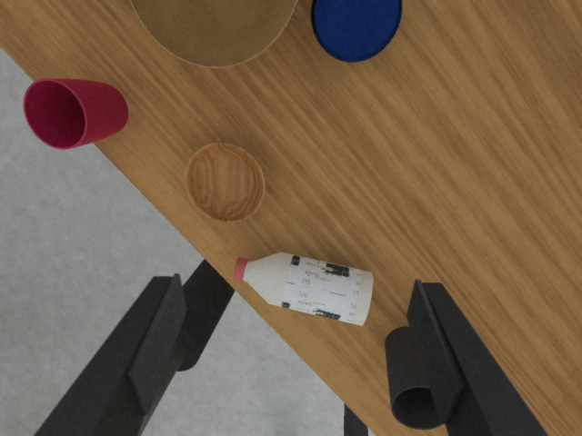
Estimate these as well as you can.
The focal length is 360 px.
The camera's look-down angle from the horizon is 67°.
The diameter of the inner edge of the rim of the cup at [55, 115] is 6.6 cm.
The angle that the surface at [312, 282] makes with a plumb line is 50°.
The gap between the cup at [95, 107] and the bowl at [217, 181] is 9.2 cm.
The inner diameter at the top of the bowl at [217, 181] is 9.4 cm.
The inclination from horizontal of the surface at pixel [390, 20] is 1°.
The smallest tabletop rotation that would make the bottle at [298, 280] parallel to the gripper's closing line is 9°.
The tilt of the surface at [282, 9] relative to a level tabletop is 57°.
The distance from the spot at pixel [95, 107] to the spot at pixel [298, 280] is 28.7 cm.
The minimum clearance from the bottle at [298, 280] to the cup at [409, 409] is 6.0 cm.
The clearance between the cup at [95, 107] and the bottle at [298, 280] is 20.9 cm.
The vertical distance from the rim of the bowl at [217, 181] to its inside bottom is 2.4 cm.
